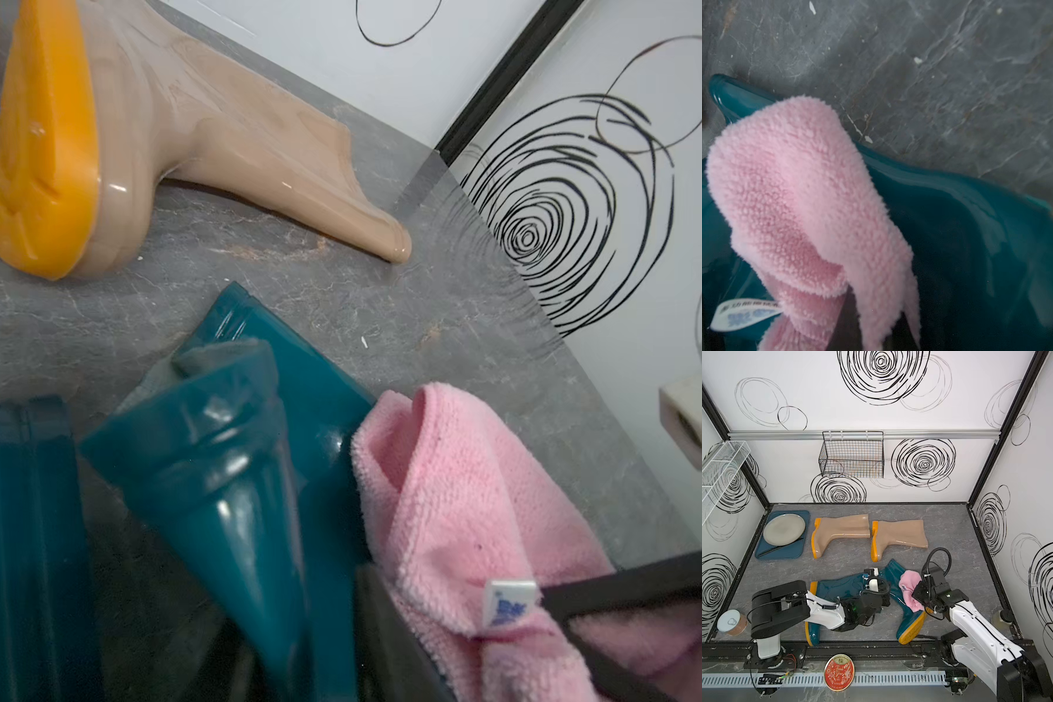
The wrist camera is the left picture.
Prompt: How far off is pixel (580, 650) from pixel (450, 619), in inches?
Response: approximately 2.3 inches

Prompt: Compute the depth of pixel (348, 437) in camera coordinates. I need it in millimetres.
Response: approximately 195 millimetres

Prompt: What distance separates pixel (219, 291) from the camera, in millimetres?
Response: approximately 213 millimetres

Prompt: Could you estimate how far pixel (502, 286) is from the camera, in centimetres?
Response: approximately 48.3 centimetres

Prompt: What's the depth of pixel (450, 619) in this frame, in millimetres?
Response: approximately 125 millimetres

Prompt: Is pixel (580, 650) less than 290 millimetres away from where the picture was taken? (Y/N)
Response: Y

